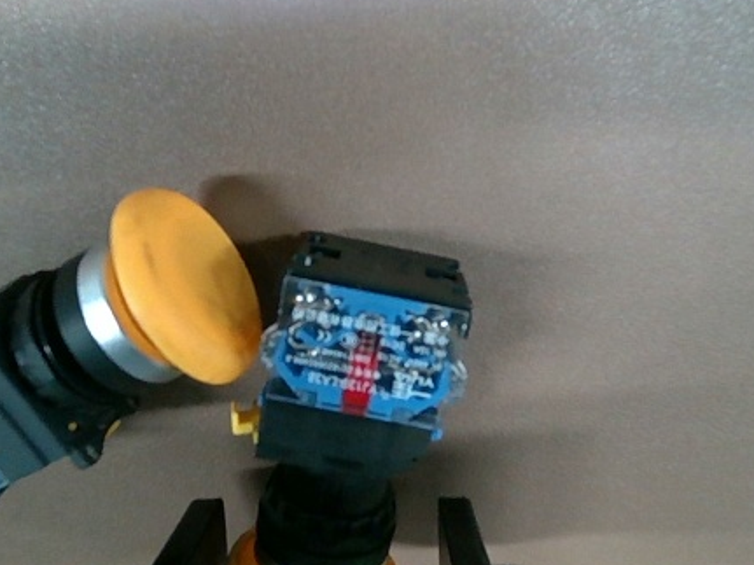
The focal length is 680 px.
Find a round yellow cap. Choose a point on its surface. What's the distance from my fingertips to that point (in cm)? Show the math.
Where the fingertips would meet: at (330, 530), depth: about 16.4 cm
Round yellow cap: at (179, 280), depth: about 11.7 cm
Ahead = object depth - fingertip depth = 11.7 - 16.4 = -4.7 cm
Right of the fingertips: about -2.3 cm
Down from the fingertips: about -6.0 cm
Distance = sqrt(ahead^2 + right^2 + down^2) = sqrt((-4.7)^2 + (-2.3)^2 + (-6.0)^2) = 8.0 cm
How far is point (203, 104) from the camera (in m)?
0.133
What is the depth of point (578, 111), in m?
0.129
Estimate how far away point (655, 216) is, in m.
0.136
